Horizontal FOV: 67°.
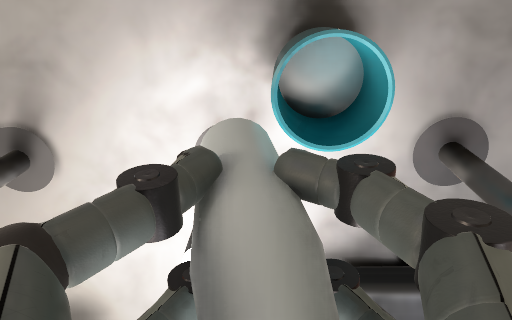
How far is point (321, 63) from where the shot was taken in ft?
0.940

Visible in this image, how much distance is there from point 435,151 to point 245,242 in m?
0.273

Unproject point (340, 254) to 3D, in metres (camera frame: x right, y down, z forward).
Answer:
(0.079, 0.088, 0.357)

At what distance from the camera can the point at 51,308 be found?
0.203ft

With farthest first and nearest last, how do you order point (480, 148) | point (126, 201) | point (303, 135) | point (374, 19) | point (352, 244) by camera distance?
1. point (352, 244)
2. point (480, 148)
3. point (374, 19)
4. point (303, 135)
5. point (126, 201)

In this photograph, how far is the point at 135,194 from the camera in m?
0.095

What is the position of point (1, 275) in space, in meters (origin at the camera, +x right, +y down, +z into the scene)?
(-0.042, 0.019, 0.064)

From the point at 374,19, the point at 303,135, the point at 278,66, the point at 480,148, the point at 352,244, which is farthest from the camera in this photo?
the point at 352,244

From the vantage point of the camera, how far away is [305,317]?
6.7 centimetres

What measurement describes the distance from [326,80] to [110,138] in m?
0.183

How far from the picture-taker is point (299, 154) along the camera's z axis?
117 mm

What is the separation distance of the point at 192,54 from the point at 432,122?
0.197 meters

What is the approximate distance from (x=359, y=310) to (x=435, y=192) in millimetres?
258

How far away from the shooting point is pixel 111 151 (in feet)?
1.068

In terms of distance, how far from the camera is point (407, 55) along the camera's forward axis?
0.945ft

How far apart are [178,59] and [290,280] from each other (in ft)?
0.824

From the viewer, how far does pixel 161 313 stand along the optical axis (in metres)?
0.107

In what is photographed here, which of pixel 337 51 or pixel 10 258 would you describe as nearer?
pixel 10 258

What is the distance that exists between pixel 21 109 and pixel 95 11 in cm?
10.5

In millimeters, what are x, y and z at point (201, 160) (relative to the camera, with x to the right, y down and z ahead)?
(-16, 0, 116)

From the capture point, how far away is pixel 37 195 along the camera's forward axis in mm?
344

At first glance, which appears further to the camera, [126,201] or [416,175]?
[416,175]

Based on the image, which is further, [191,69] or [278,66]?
[191,69]
